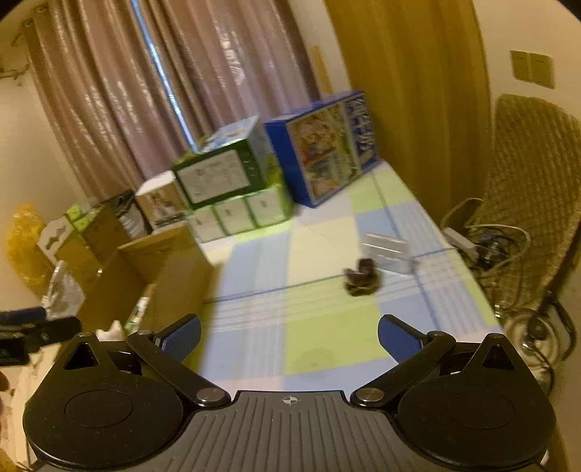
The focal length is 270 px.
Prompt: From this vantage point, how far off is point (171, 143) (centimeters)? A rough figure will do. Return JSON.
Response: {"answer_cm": 152}

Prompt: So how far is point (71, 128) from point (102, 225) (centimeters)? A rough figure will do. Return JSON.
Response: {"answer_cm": 96}

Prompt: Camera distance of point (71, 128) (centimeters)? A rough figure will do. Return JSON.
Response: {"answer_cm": 137}

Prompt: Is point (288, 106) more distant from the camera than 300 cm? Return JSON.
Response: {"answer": false}

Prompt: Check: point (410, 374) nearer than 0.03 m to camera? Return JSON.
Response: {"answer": false}

